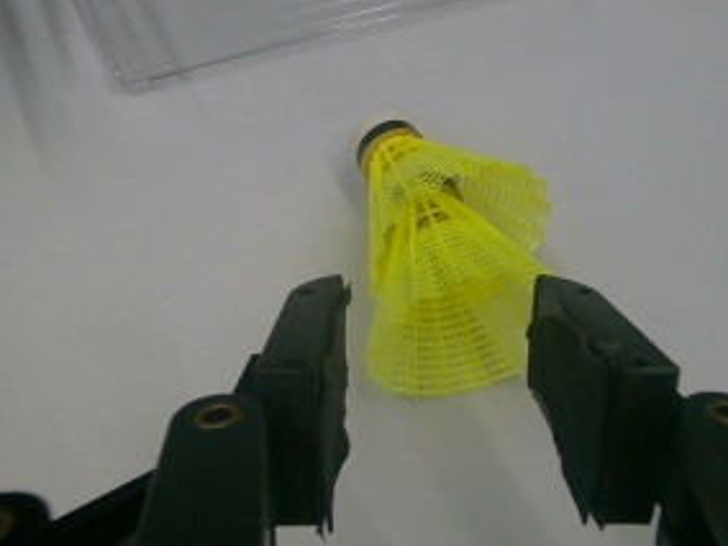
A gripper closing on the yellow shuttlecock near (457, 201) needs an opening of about 48 millimetres.
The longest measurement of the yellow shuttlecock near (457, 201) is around 82 millimetres.
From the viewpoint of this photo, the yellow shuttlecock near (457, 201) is 175 millimetres away.
